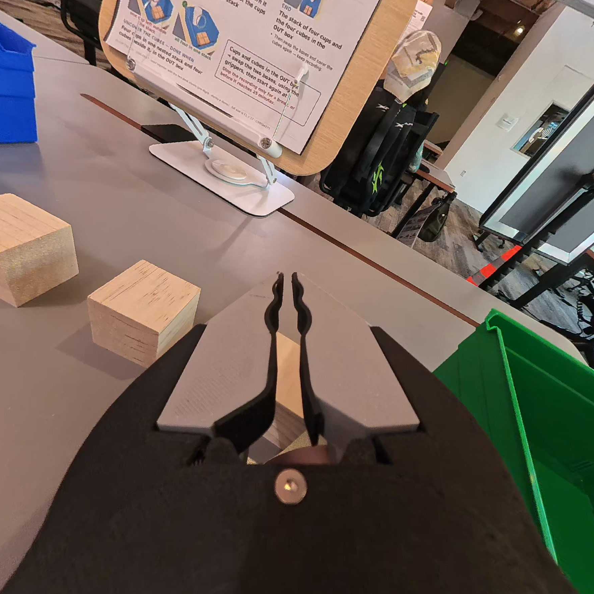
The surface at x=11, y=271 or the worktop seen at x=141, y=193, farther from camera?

worktop seen at x=141, y=193

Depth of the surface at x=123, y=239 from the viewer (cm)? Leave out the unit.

27.9

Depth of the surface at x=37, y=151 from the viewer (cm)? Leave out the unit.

32.2

